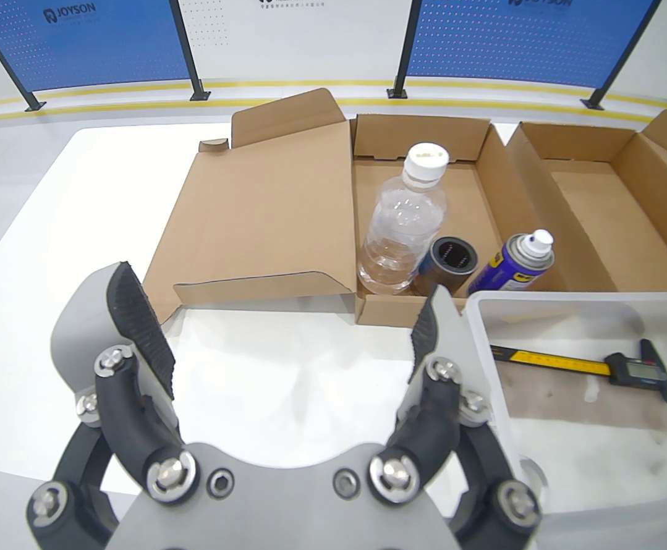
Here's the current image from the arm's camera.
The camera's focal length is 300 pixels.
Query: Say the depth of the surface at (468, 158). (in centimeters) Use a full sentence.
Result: Measured from the camera, the surface at (468, 158) is 50.8 centimeters away.
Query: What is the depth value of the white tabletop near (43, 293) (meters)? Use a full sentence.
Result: Seen from the camera, the white tabletop near (43, 293) lies at a depth of 0.341 meters.
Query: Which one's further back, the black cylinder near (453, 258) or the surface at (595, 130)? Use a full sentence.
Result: Between the surface at (595, 130) and the black cylinder near (453, 258), the one that lies farther from the camera is the surface at (595, 130).
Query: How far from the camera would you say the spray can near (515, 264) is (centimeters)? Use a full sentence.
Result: Along the camera's viewing axis, the spray can near (515, 264) is 30.5 centimeters out.
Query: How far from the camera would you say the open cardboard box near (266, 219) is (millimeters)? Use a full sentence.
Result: The depth of the open cardboard box near (266, 219) is 383 millimeters.
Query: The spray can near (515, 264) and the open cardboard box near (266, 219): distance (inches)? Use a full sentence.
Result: The distance from the spray can near (515, 264) to the open cardboard box near (266, 219) is 11.1 inches.
